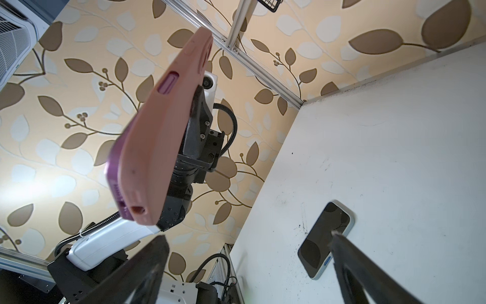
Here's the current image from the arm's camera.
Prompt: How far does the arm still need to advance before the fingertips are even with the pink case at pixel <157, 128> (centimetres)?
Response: 1.1

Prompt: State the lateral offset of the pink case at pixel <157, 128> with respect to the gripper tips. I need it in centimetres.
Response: left by 4.2

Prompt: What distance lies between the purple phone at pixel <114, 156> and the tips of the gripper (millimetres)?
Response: 77

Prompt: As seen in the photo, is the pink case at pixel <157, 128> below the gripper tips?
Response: no

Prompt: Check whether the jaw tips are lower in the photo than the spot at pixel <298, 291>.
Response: no

